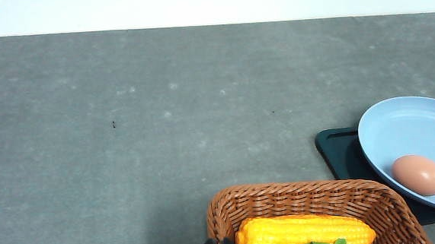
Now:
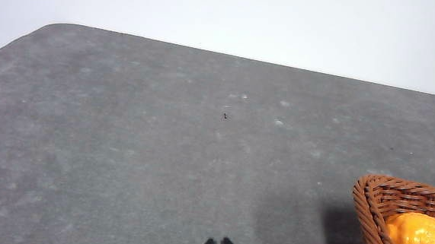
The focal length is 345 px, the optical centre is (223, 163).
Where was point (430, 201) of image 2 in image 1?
[275, 197]
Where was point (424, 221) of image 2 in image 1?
[262, 226]
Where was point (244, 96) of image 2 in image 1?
[132, 89]
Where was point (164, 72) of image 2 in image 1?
[46, 83]
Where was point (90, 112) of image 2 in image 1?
out of view
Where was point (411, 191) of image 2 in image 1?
[259, 195]
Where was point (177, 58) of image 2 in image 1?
[57, 57]
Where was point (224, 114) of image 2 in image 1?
[112, 122]
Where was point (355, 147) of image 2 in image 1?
[239, 123]
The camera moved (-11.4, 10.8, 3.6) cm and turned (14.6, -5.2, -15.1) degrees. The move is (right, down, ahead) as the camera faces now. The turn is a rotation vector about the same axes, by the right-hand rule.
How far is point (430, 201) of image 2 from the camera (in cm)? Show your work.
Same point in image 1: (275, 197)
Lens distortion: small
Without the rotation = (275, 197) rotated by (-14.6, 5.2, 15.1) degrees = (288, 309)
Disparity in x = 288 - 430 = -142 px
Pixels from centre = 288 - 223 = 65 px
Depth = (focal length * move right - pixels from centre * move ahead) / disparity = (345 * (-11.4) - 65 * 3.6) / (-142) = (-3933 - 234) / (-142) = -4167 / (-142) = 29.3 cm
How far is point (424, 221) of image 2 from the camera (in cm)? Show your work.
Same point in image 1: (262, 226)
Lens distortion: small
Without the rotation = (262, 226) rotated by (-14.6, 5.2, 15.1) degrees = (267, 338)
Disparity in x = 267 - 424 = -157 px
Pixels from centre = 267 - 223 = 44 px
Depth = (focal length * move right - pixels from centre * move ahead) / disparity = (345 * (-11.4) - 44 * 3.6) / (-157) = (-3933 - 158.4) / (-157) = -4091.4 / (-157) = 26.1 cm
